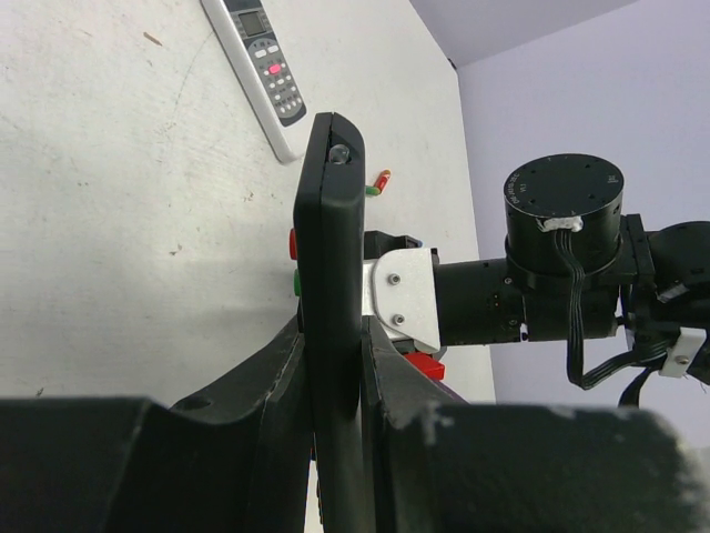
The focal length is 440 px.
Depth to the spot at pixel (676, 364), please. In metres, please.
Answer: 0.235 m, roughly.
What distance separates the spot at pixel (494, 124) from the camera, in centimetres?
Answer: Estimated at 89.6 cm.
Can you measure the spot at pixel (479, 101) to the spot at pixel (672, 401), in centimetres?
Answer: Looks like 65.9 cm.
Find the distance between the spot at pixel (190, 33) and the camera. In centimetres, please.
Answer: 28.8 cm from the camera.
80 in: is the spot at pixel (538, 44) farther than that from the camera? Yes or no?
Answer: No.
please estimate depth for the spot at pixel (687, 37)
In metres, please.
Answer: It's 0.737 m away.
